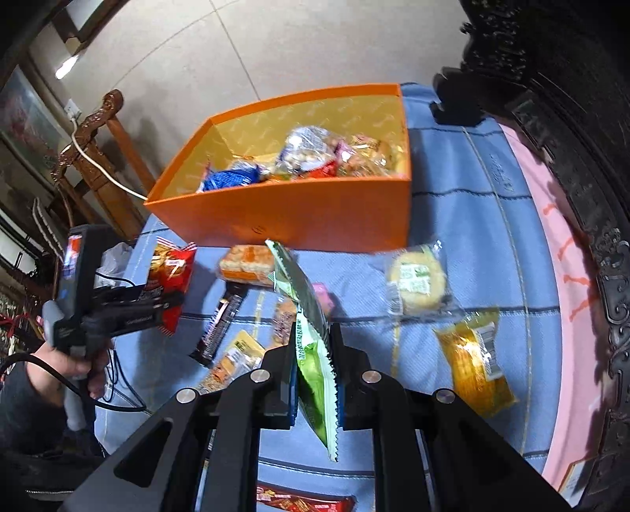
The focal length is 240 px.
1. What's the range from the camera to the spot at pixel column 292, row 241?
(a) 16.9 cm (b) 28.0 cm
b
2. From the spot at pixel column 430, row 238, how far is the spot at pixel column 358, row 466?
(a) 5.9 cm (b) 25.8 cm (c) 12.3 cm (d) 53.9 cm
b
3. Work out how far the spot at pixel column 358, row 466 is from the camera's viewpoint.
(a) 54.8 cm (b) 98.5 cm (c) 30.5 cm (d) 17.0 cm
d
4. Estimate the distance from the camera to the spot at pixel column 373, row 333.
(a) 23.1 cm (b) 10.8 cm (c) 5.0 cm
a
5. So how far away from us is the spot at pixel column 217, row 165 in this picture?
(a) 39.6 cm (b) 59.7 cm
a
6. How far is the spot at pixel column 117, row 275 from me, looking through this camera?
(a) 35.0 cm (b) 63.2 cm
b
